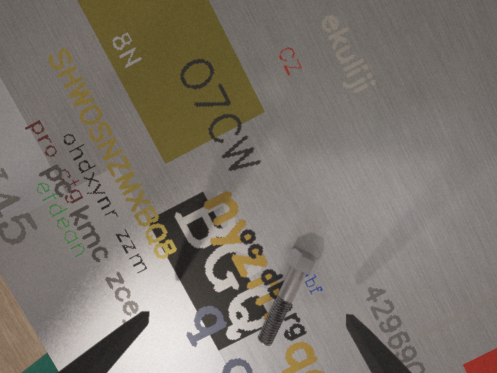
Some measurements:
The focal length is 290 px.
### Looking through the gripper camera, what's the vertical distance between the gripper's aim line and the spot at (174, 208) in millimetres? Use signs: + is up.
58

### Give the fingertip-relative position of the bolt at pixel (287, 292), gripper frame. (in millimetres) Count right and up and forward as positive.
[22, 10, 10]

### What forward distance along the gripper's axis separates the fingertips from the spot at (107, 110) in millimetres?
19

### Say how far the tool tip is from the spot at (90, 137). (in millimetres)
139

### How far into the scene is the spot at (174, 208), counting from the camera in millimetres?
173

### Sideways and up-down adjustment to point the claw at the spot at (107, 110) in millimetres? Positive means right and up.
[-83, 116]

